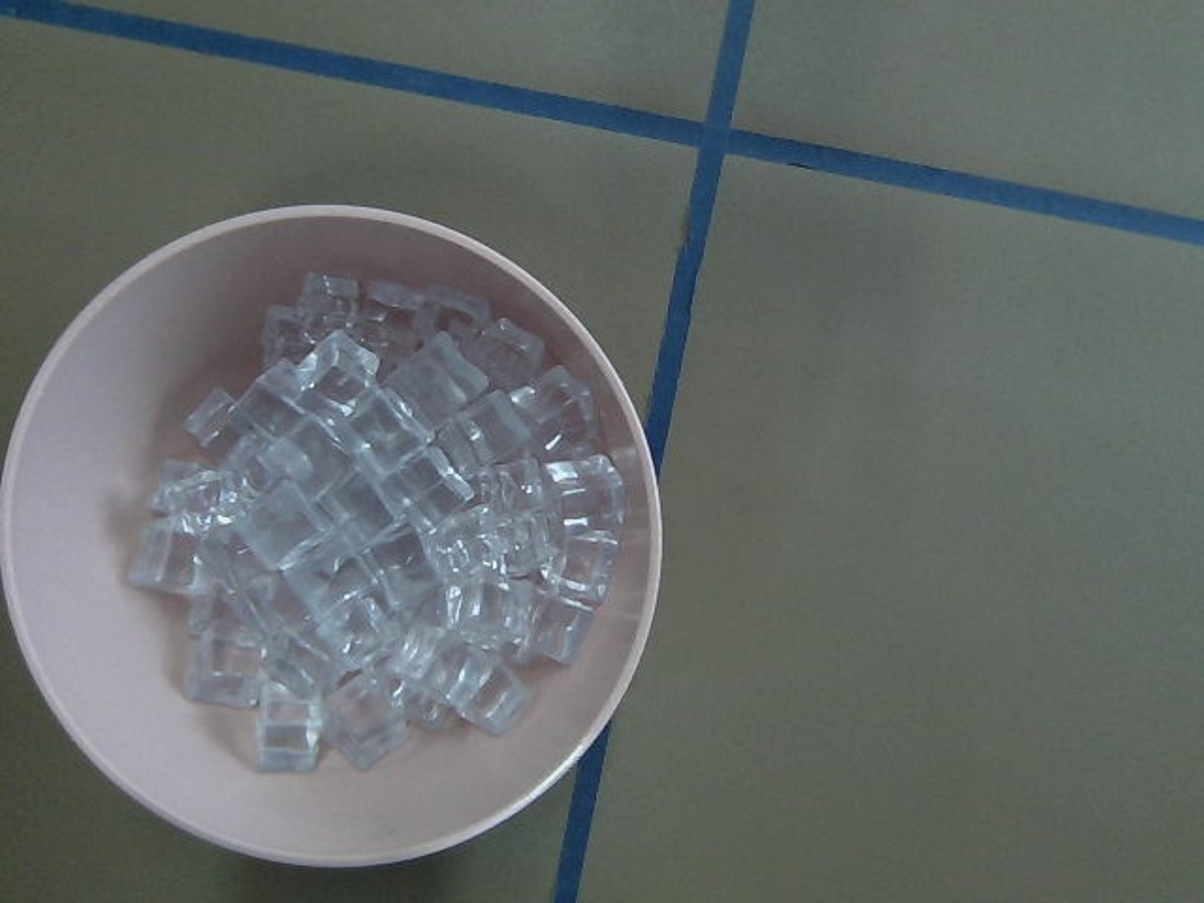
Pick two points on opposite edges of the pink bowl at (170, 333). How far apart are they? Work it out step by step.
True size ~ 20.1 cm
Edge pixels: (331, 205), (331, 864)
Apparent size = 864 - 205 = 659 px
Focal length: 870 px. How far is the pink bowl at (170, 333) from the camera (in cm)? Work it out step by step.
Depth = focal length * true size / apparent size = 870 * 20.1 / 659 = 26.5 cm
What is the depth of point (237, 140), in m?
0.353
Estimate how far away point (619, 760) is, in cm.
36.2
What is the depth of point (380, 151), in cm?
35.3
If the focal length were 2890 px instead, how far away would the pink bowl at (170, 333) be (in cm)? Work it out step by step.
Depth = focal length * true size / apparent size = 2890 * 20.1 / 659 = 88.1 cm
